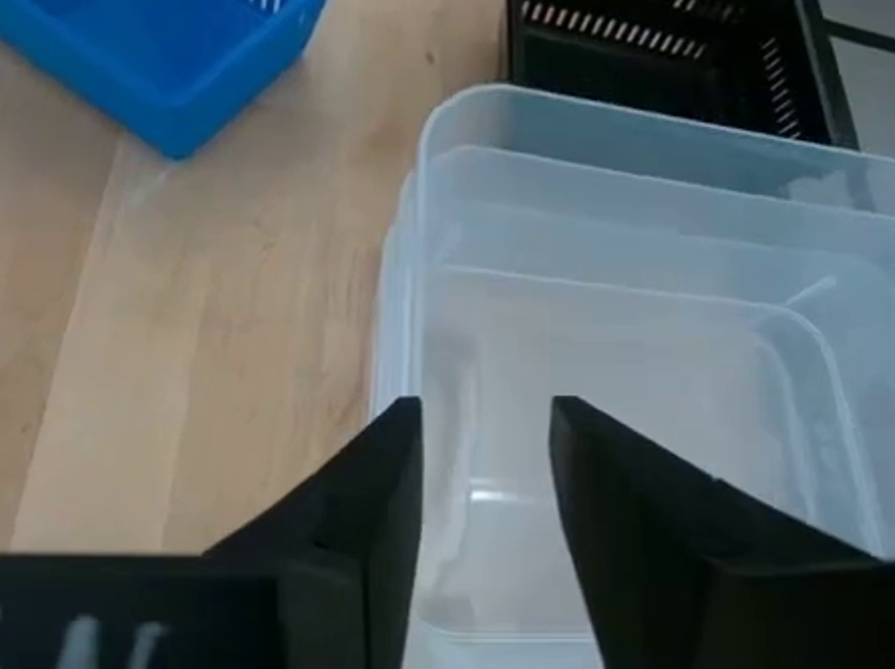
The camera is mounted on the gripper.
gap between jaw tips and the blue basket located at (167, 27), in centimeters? 27.1 centimeters
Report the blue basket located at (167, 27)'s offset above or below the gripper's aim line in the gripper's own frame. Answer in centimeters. 7.3 centimeters up
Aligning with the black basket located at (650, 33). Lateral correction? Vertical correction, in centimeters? 11.1 centimeters right and 7.3 centimeters up
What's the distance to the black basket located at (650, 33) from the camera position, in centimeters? 34.8 centimeters
